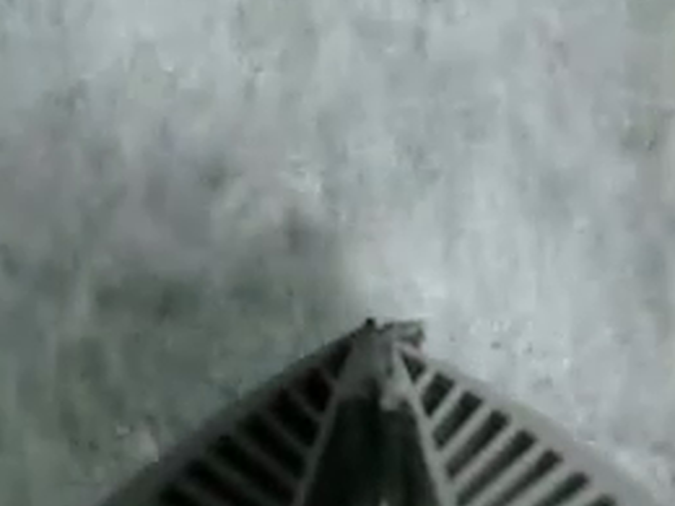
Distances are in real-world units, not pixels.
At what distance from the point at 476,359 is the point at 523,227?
17mm

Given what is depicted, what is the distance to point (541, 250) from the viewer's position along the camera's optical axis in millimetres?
138

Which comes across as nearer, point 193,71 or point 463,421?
point 463,421

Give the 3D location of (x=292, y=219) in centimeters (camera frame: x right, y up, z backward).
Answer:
(-0.5, 0.4, -14.2)

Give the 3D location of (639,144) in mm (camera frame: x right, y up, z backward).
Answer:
(36, 13, -137)

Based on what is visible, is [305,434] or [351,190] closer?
[305,434]

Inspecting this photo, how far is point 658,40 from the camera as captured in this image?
0.137 metres

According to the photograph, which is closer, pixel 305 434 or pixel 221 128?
pixel 305 434

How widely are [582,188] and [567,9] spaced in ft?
0.072

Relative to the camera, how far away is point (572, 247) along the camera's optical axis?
0.138m

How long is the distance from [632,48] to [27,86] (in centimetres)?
7.4

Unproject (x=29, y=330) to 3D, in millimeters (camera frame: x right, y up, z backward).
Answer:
(-36, -9, -145)

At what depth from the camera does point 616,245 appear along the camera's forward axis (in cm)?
13.7

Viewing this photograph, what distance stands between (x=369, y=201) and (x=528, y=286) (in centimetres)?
2.2

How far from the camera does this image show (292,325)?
5.56 inches

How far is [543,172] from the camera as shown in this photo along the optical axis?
0.138 metres

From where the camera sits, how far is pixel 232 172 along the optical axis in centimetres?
14.3

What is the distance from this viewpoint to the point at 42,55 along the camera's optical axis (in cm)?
14.6

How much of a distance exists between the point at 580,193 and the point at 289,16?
41 mm

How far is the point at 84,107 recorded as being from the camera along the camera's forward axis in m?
0.145
